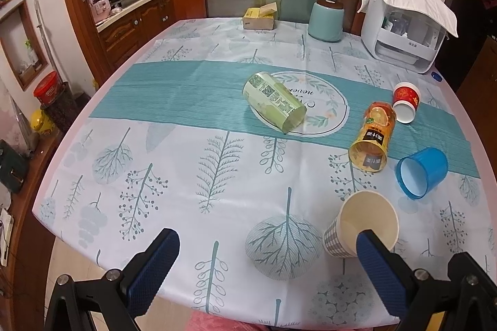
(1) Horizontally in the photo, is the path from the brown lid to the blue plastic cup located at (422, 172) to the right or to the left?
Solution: right
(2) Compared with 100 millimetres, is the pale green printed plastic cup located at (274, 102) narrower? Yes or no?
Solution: yes
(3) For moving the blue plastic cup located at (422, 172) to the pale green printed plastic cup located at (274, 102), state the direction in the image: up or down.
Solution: up
